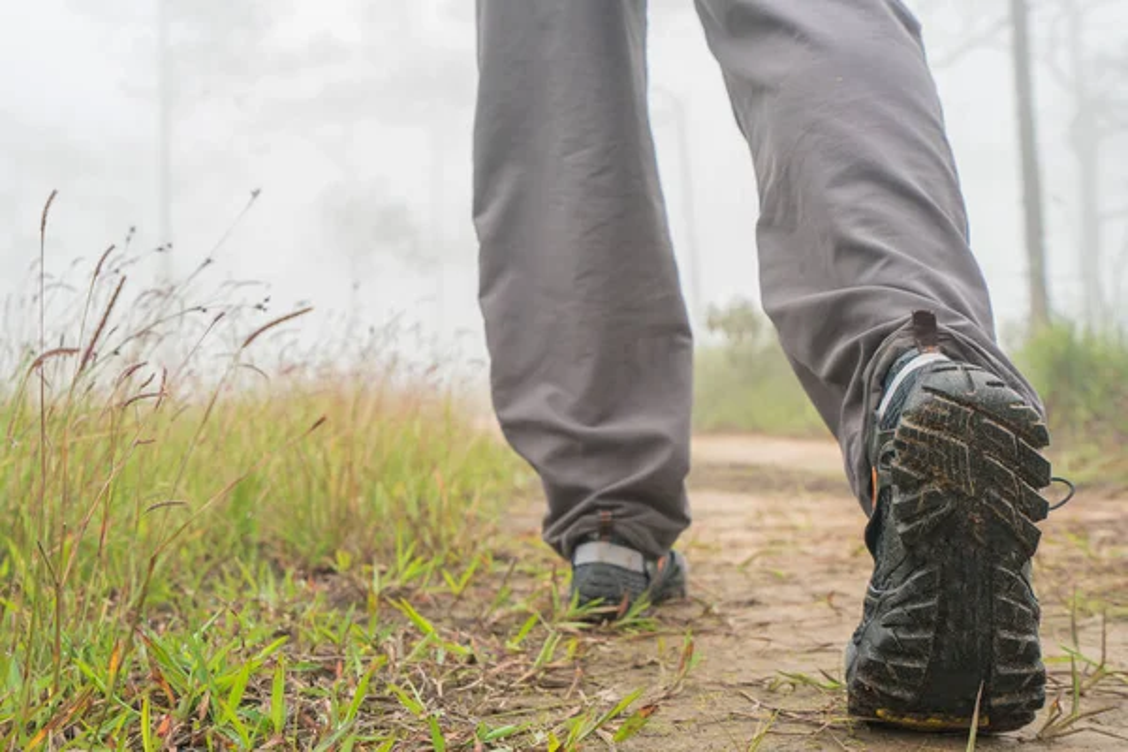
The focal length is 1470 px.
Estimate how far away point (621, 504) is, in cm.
115.7
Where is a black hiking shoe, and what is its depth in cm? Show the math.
Position in the image: (952, 555)
Edge pixels: (944, 728), (959, 363)
Size in pixels = sqrt((959 - 944)**2 + (728 - 363)**2) = 365 px
Physical size ~ 25.0 cm
Depth = focal length * physical size / size in pixels = 1470 * 25.0 / 365 = 100.7 cm
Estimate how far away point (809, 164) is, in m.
1.066
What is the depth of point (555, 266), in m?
1.164
